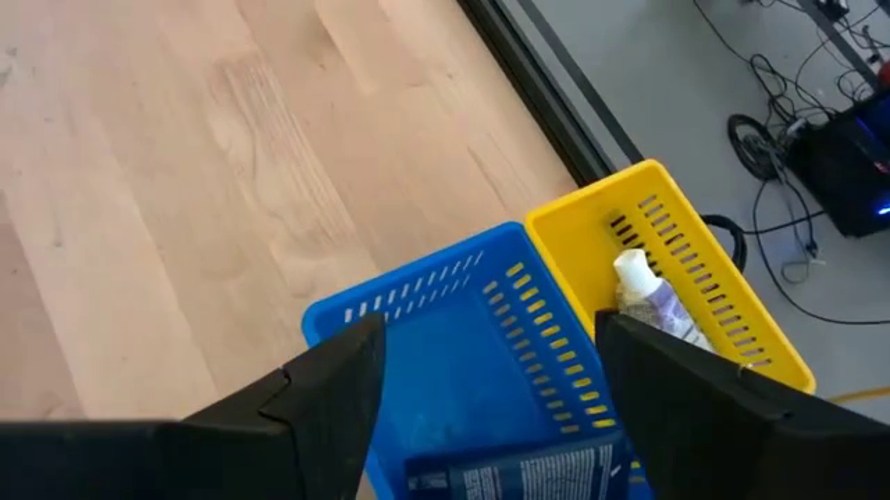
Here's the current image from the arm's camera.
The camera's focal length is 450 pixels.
For the fingertips to be even with the blue slotted plastic bin located at (x=492, y=379), the arm must advance 104 mm.
Seen from the wrist camera, the blue slotted plastic bin located at (x=492, y=379) is offset from the fingertips by 13 mm right.
From the hand's current position, the yellow bin located at (x=629, y=213) is to the right.
The remaining forward travel before the fingers are even with the yellow bin located at (x=629, y=213) is 181 mm.
